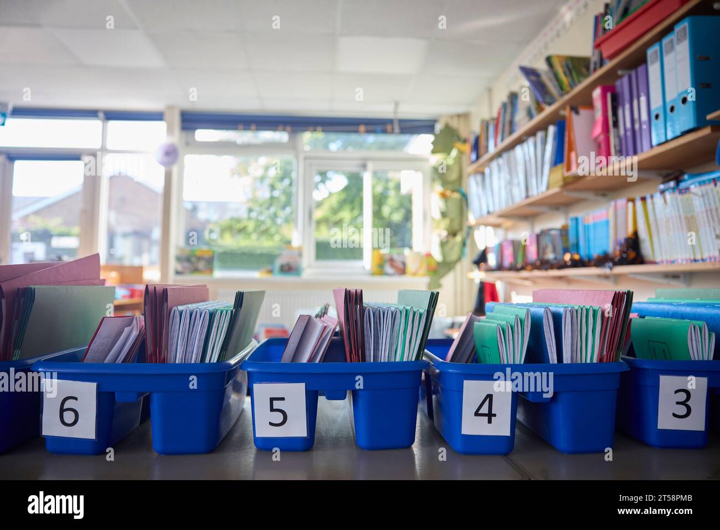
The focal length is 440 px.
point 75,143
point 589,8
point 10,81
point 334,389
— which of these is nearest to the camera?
point 334,389

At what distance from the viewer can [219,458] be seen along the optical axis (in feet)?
2.28

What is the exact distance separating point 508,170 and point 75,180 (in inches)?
171

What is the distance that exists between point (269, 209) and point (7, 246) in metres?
2.77

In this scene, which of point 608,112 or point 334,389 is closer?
point 334,389

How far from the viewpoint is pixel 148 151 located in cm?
466

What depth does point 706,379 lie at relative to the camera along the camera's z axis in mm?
717

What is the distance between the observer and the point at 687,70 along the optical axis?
4.92 feet

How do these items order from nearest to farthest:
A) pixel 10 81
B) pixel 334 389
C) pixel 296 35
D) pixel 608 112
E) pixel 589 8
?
pixel 334 389, pixel 608 112, pixel 589 8, pixel 296 35, pixel 10 81

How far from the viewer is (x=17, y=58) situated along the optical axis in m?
3.49

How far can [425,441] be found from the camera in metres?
0.77

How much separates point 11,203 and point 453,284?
469 centimetres

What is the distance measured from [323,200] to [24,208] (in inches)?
125

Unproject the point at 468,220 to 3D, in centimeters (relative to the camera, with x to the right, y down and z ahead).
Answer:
(104, -42, 426)

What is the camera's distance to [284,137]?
476 cm

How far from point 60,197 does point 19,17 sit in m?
2.20

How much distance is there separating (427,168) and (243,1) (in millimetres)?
2622

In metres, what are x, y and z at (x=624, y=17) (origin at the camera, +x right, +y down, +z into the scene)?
(1.10, -1.03, 1.86)

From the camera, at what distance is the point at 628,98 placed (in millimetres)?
1861

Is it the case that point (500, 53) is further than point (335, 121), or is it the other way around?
point (335, 121)

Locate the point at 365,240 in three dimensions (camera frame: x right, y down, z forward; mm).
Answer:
(56, -265, 4730)

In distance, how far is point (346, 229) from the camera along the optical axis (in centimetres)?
472
